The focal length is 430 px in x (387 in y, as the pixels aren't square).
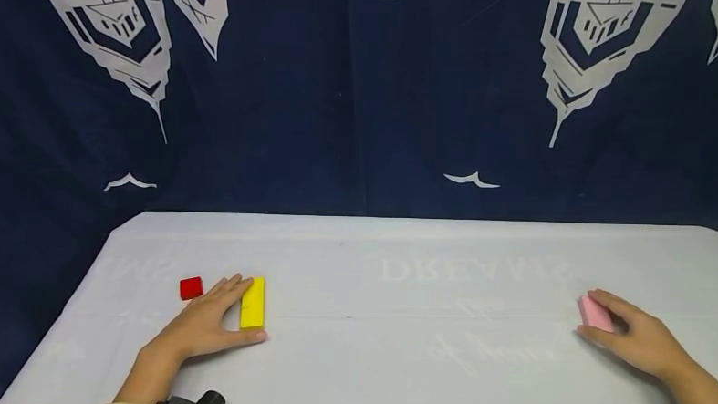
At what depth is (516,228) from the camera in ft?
2.398

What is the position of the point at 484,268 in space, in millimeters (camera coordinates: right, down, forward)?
(189, 113, 653)

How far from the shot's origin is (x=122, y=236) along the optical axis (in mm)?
718

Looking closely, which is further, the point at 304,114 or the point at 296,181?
the point at 296,181

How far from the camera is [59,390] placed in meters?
0.489

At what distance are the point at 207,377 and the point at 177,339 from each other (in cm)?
7.5

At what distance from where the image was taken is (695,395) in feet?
1.416

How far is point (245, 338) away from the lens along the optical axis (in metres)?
0.531

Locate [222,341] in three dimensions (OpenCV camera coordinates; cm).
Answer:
(-16.5, 18.7, 51.2)

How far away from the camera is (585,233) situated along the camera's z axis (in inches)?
28.06

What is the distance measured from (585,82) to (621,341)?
1.133 ft

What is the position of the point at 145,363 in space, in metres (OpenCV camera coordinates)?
(-0.230, 0.194, 0.454)

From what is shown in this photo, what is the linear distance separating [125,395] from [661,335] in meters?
0.587

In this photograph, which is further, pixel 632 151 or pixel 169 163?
pixel 169 163

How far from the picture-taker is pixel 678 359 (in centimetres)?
46.5

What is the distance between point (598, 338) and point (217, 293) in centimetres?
48.6

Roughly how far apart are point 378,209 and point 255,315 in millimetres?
285

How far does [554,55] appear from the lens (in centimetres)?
53.3

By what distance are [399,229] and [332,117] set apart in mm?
250

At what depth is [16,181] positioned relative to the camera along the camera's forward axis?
23.07 inches

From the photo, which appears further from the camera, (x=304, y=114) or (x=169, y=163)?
(x=169, y=163)
